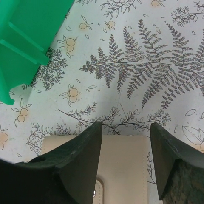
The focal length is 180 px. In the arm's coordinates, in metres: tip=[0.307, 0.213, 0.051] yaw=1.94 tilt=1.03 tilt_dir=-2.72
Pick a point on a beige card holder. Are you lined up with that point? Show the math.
Beige card holder: at (125, 165)
Where the gripper would land if lowered straight down: (130, 128)
Offset right in the image ~ -0.004 m
Offset up in the image ~ -0.037 m
Image right, in the arm's axes = (cos(yaw), sin(yaw)) = (cos(1.94), sin(1.94)) = (-0.361, 0.933)
Image up, in the arm's axes = (-sin(yaw), cos(yaw)) = (-0.933, -0.361)
Move = offset right * image right + offset up * image up = -0.004 * (-0.361, 0.933) + (-0.037) * (-0.933, -0.361) = (0.036, 0.010) m
New position = tip + move = (0.307, 0.213) + (0.036, 0.010) = (0.343, 0.223) m
Distance to move = sqrt(0.036**2 + 0.010**2) = 0.037 m
Lined up (within 0.02 m)? 0.037 >= 0.02, so no
